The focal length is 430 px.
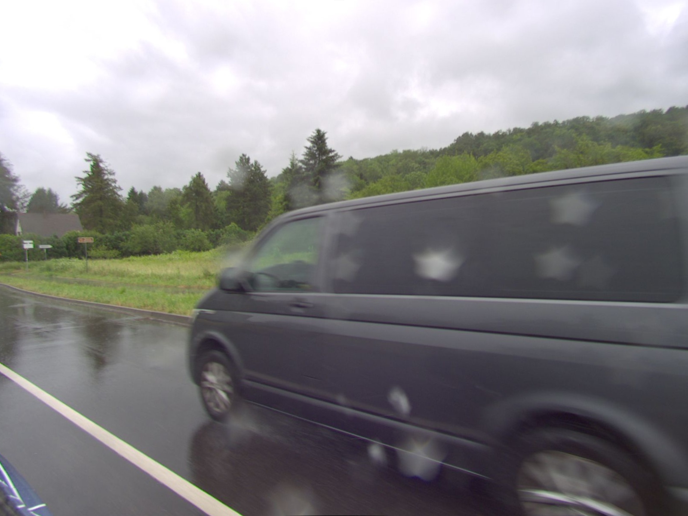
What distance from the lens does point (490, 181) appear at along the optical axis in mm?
51107

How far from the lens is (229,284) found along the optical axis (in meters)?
17.1

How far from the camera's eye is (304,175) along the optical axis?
2381 inches

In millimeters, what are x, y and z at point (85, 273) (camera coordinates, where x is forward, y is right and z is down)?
(30718, -18540, 1070)

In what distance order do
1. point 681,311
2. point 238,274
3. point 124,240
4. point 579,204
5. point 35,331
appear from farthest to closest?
point 124,240
point 579,204
point 238,274
point 35,331
point 681,311

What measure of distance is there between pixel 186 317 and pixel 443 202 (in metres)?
52.0

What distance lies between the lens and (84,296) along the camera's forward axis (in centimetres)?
1537

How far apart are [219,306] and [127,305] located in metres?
4.63

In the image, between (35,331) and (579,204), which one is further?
(579,204)

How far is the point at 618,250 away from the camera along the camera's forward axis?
97.2 feet

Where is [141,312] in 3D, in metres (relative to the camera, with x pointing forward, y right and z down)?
(11.70, -5.55, 1.45)

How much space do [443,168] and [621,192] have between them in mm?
24373

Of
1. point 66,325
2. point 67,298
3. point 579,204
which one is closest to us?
point 66,325

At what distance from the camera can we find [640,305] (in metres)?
1.78

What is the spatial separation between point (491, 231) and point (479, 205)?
3630mm

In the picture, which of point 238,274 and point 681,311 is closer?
point 681,311

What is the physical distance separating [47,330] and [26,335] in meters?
0.57

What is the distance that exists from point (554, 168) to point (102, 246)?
69.2 m

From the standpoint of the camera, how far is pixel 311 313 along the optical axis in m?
8.53

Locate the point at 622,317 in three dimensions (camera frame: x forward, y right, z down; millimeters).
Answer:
(1871, 1208, 251)

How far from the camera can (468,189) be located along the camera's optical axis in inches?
2125

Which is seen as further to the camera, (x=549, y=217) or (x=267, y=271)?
(x=549, y=217)

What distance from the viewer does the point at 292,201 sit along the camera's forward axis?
2549 inches
